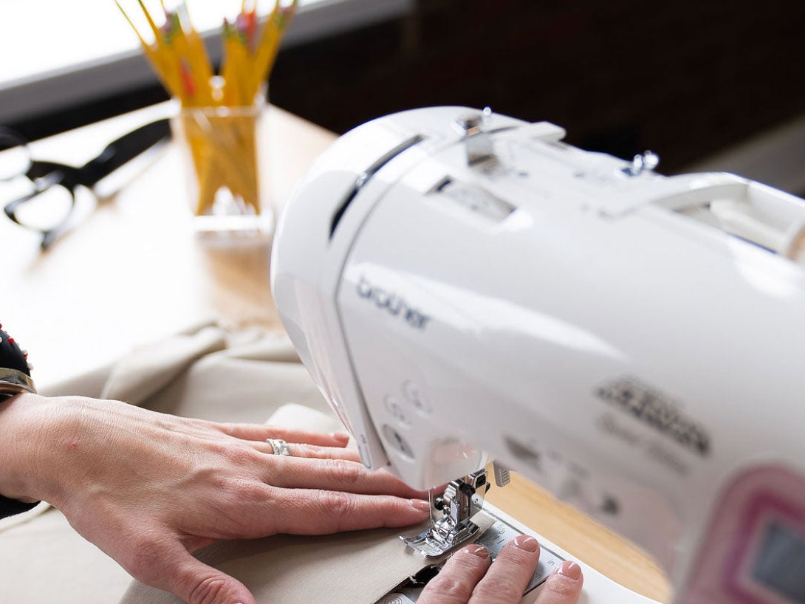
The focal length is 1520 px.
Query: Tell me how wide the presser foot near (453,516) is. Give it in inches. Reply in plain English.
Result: It measures about 0.8 in.
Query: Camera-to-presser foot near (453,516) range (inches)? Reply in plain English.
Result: Its depth is about 21.8 in.
